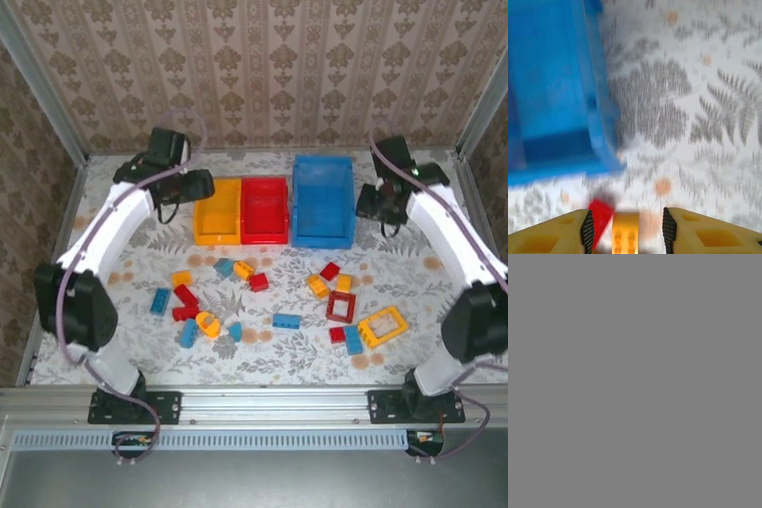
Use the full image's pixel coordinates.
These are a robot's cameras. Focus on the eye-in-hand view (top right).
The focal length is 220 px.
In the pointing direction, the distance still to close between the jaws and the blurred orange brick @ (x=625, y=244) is 11.0 centimeters.
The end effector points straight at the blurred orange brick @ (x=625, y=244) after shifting 0.1 centimeters left and 15.6 centimeters down.
